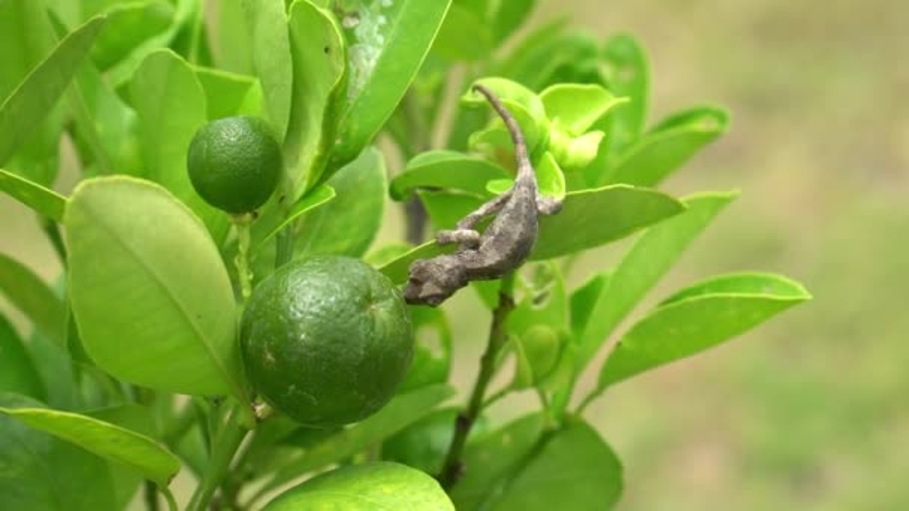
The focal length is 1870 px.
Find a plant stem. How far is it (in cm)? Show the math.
Position in the image: (479, 384)
Endpoints: (446, 489), (513, 272)
Size in the image = √((513 − 446)² + (489 − 272)²) = 227 px
Actual size ≈ 6.0 cm
Depth = focal length × actual size / size in the image = 1870 × 6.0 / 227 = 49.4 cm
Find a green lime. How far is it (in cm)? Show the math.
Position in the image: (326, 339)
Endpoints: (241, 338), (413, 342)
Size in the image = √((413 − 241)² + (342 − 338)²) = 172 px
Actual size ≈ 3.7 cm
Depth = focal length × actual size / size in the image = 1870 × 3.7 / 172 = 40.2 cm
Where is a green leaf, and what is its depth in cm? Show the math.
Position in the image: (151, 290)
Endpoints: (91, 180), (208, 392)
Size in the image = √((208 − 91)² + (392 − 180)²) = 242 px
Actual size ≈ 4.9 cm
Depth = focal length × actual size / size in the image = 1870 × 4.9 / 242 = 37.9 cm
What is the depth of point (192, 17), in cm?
51.1
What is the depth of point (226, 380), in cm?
40.8
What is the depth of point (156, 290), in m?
0.38
